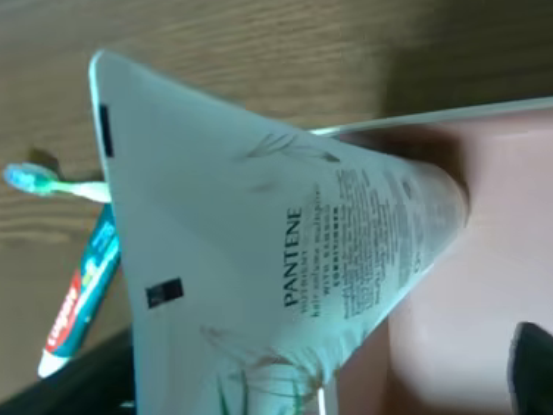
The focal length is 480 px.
Camera-to-point (187, 393) range?
a) 75 mm
b) 128 mm
a
From the camera's point of view, is point (456, 399) or point (109, 331) farther away?
a) point (456, 399)
b) point (109, 331)
b
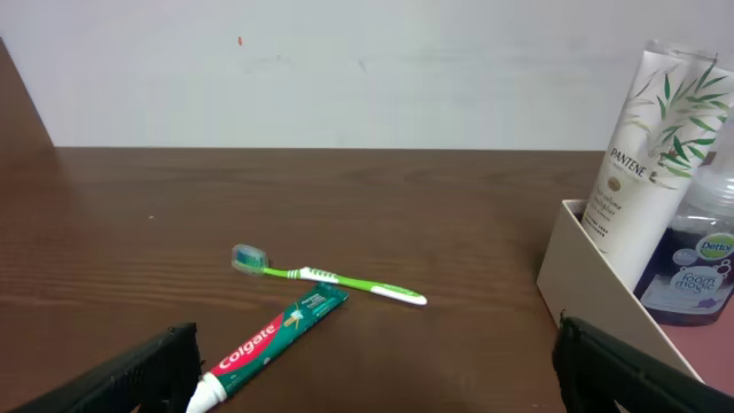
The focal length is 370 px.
Camera-to-point (645, 145) range?
a) 226 mm
b) 150 mm
c) 66 mm
d) 99 mm
a
From the camera's point of view, is point (49, 210) or point (85, 93) farther away?
a) point (49, 210)
b) point (85, 93)
b
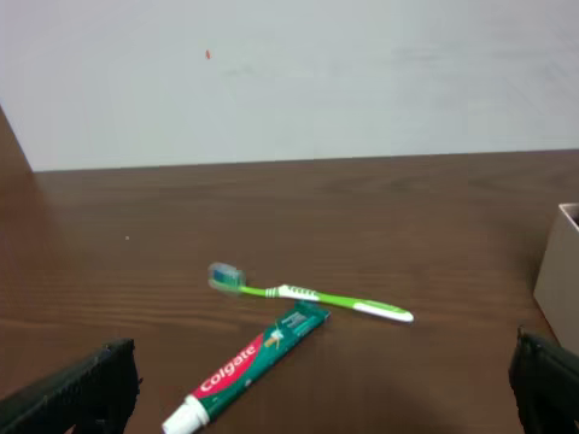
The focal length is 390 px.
Camera-to-point (240, 232) range?
a) 673 mm
b) 467 mm
b
From the camera's point of view, is point (567, 42) or point (69, 68) farther away?
a) point (567, 42)
b) point (69, 68)
b
